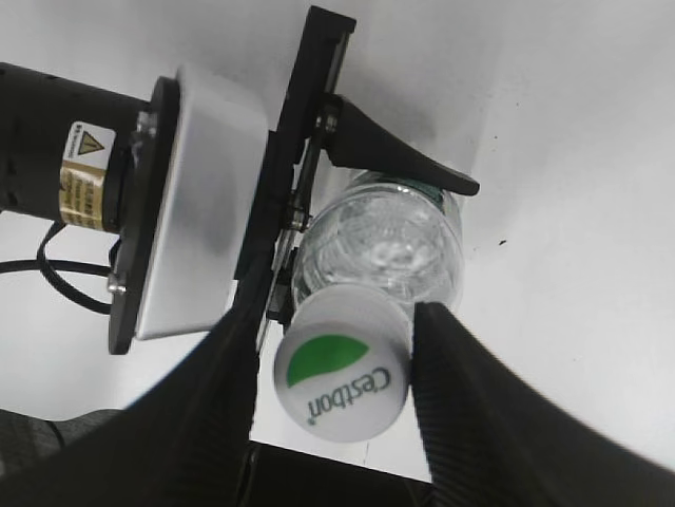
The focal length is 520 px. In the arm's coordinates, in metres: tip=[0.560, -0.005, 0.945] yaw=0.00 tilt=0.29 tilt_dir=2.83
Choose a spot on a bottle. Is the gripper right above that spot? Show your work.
Bottle: at (390, 238)
Going straight down, the gripper lands at: (335, 342)
Error right in the image ≈ 0.004 m
Error up in the image ≈ 0.007 m
Image right, in the arm's axes = (cos(yaw), sin(yaw)) = (cos(0.00), sin(0.00)) = (1.000, 0.000)
Image up, in the arm's axes = (-sin(yaw), cos(yaw)) = (0.000, 1.000)
Move = error right × image right + error up × image up = 0.004 × (1.000, 0.000) + 0.007 × (0.000, 1.000) = (0.004, 0.007) m
New position = tip + move = (0.560, -0.005) + (0.004, 0.007) = (0.564, 0.002) m
Distance to move = √(0.004² + 0.007²) = 0.008 m
Lined up (within 0.02 m)? 0.008 < 0.02, so yes
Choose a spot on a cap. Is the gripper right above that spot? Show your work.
Cap: at (340, 378)
Going straight down, the gripper lands at: (335, 342)
Error right in the image ≈ 0.004 m
Error up in the image ≈ -0.001 m
Image right, in the arm's axes = (cos(yaw), sin(yaw)) = (cos(0.00), sin(0.00)) = (1.000, 0.000)
Image up, in the arm's axes = (-sin(yaw), cos(yaw)) = (0.000, 1.000)
Move = error right × image right + error up × image up = 0.004 × (1.000, 0.000) + (-0.001) × (0.000, 1.000) = (0.004, -0.001) m
New position = tip + move = (0.560, -0.005) + (0.004, -0.001) = (0.564, -0.006) m
Distance to move = √(0.004² + (-0.001)²) = 0.004 m
Lined up (within 0.02 m)? 0.004 < 0.02, so yes
